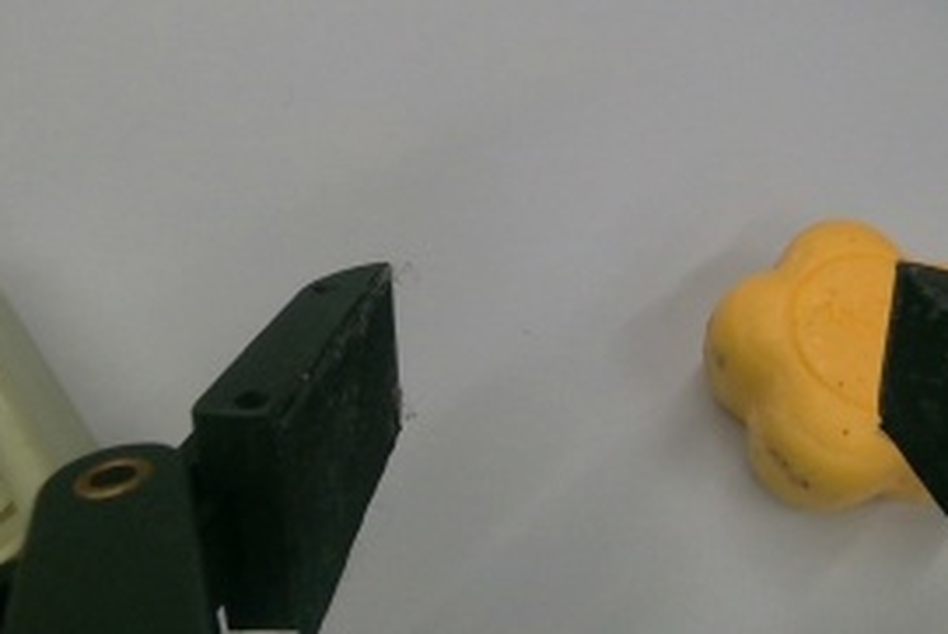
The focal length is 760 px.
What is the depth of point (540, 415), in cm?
18.4
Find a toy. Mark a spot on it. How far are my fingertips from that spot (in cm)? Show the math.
Where the fingertips would meet: at (624, 320), depth ≈ 11.4 cm
Toy: at (799, 366), depth ≈ 15.6 cm
Forward = object depth - fingertip depth = 15.6 - 11.4 = 4.2 cm
Right of the fingertips ≈ 3.9 cm
Down from the fingertips ≈ 1.2 cm
Total distance = sqrt(forward^2 + right^2 + down^2) = sqrt(4.2^2 + 3.9^2 + 1.2^2) = 5.9 cm
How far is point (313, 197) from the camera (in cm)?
21.9
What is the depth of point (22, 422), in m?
0.15
